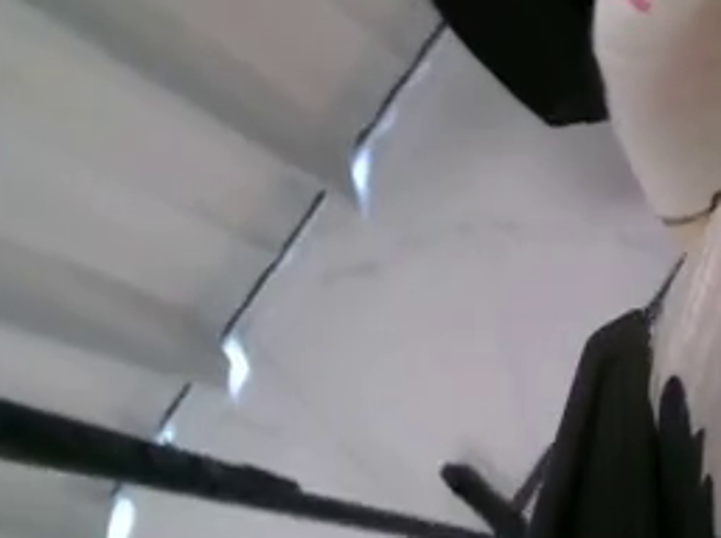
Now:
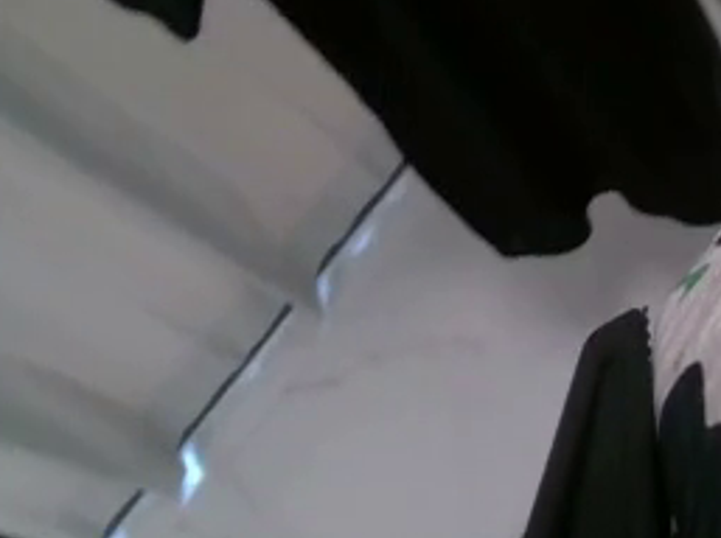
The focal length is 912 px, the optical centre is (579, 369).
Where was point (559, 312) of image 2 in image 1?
[608, 189]
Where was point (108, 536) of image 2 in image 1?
[161, 428]
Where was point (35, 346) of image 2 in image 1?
[75, 242]
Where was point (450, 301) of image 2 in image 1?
[486, 182]
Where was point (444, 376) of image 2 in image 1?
[485, 259]
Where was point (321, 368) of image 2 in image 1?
[359, 256]
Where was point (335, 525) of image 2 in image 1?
[384, 410]
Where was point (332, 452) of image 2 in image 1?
[376, 339]
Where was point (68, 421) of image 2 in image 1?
[114, 317]
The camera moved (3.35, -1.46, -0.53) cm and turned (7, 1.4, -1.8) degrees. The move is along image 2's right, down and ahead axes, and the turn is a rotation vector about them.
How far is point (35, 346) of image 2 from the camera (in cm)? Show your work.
Match in image 1: (75, 242)
Lens distortion: too large to triangulate
Estimated depth ≈ 136.1 cm
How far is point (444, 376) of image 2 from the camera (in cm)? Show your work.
Match in image 1: (485, 259)
Lens distortion: small
With the camera's turn undone = (485, 259) rotated by (-7, -1.4, 1.8) degrees = (465, 368)
Disparity in x = 465 − 444 = 21 px
Pixels from centre = 465 − 579 = -114 px
Depth = (focal length × move right − pixels from centre × move ahead) ÷ disparity = (912 × 3.35 − (-114) × (-0.53)) ÷ 21 = (3055.2 − 60.42) ÷ 21 = 2994.78 ÷ 21 = 142.6 cm
